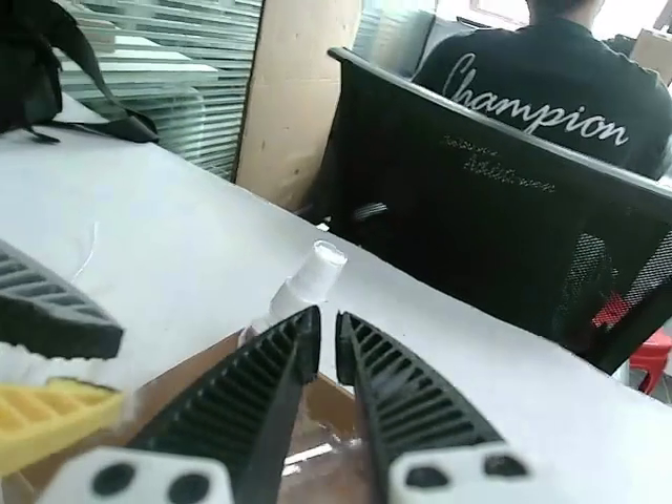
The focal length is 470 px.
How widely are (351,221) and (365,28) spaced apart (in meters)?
0.88

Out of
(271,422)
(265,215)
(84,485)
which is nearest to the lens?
(84,485)

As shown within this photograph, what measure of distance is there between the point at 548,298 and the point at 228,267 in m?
0.40

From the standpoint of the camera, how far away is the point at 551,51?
2.307 ft

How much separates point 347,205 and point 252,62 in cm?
50.3

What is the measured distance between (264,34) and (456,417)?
3.378 feet

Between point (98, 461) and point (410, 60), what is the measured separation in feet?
5.94

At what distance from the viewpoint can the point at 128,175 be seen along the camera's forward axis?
555 millimetres

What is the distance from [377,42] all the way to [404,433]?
5.031 ft

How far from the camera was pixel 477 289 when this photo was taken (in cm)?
64.0

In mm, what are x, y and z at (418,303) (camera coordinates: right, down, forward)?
(80, 56, 515)

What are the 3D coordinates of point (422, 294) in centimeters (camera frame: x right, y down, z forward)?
(8.8, 4.8, 53.4)

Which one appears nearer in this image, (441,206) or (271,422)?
(271,422)

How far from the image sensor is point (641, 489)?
0.38 m

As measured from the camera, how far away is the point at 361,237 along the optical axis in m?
0.71

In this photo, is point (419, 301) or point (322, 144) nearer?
point (419, 301)

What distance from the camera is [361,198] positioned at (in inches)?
26.84

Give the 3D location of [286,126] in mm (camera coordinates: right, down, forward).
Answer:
(-153, -326, 1227)

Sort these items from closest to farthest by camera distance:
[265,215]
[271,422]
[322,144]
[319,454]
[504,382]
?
1. [271,422]
2. [319,454]
3. [504,382]
4. [265,215]
5. [322,144]

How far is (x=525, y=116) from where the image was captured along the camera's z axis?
0.71 m

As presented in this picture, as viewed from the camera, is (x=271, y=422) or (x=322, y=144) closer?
(x=271, y=422)

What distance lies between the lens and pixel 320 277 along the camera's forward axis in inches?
9.56

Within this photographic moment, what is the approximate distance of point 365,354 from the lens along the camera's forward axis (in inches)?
4.57
